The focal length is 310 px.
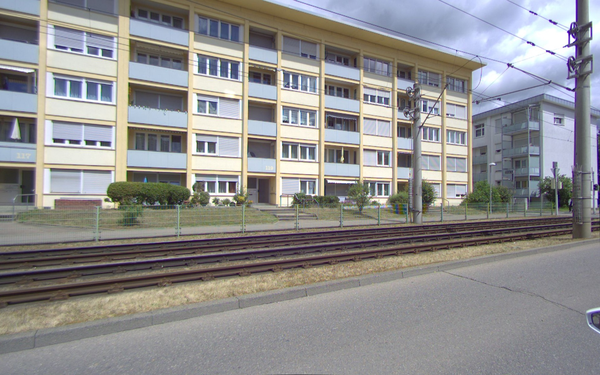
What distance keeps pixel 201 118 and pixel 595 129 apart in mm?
63531

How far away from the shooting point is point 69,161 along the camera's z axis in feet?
58.2

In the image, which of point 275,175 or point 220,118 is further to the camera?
point 275,175

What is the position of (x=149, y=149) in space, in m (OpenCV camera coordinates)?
(-9.62, -2.40, 19.33)

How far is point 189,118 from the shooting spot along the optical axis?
20279 millimetres

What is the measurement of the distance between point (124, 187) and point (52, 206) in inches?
172

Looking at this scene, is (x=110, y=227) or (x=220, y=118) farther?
(x=220, y=118)

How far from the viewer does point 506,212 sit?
75.7 feet

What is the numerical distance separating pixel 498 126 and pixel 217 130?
42.7 m

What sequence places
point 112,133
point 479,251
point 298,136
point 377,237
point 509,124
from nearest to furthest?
point 479,251 → point 377,237 → point 112,133 → point 298,136 → point 509,124

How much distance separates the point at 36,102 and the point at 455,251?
70.8ft

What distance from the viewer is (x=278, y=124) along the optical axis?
23.0m

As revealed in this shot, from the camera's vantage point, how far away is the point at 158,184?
17.6 m

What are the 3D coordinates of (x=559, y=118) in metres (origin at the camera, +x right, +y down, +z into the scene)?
(34.28, -9.18, 41.04)

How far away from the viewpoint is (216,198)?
20120 millimetres

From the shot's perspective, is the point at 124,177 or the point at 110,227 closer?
the point at 110,227

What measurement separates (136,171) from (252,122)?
27.2 feet

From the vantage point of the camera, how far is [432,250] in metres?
8.50

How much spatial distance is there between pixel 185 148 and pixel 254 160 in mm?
4717

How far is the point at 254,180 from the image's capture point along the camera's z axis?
23442 mm

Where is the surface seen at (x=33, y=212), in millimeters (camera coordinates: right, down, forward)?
(-12750, 1024, 14590)

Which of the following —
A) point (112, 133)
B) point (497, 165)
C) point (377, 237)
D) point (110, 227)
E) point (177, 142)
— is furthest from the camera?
point (497, 165)

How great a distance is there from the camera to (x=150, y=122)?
19421mm
